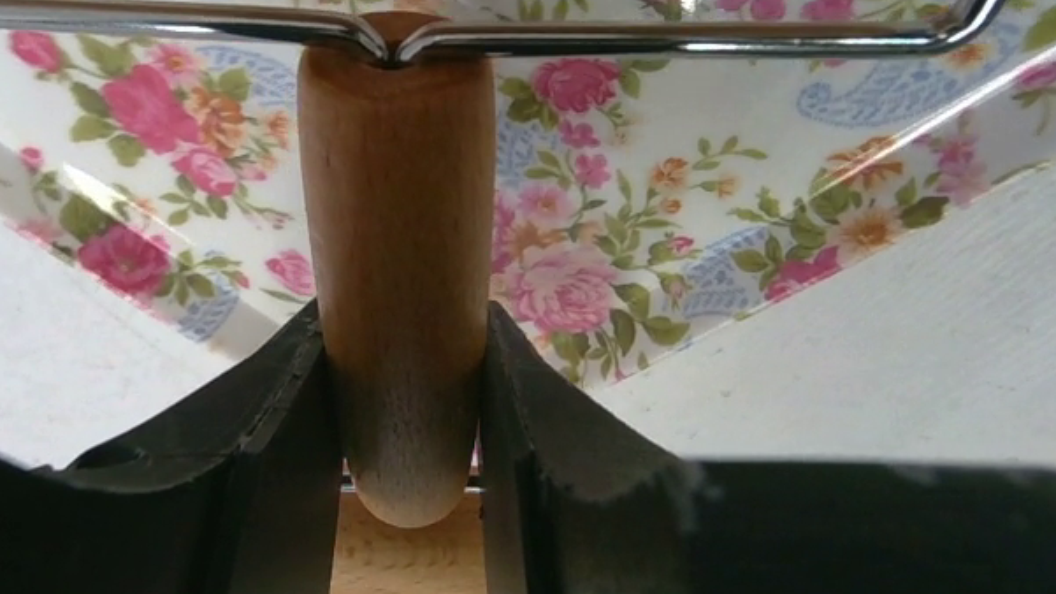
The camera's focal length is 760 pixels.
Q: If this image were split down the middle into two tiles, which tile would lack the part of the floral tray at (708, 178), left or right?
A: left
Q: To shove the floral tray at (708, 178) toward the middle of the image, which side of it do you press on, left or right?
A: right
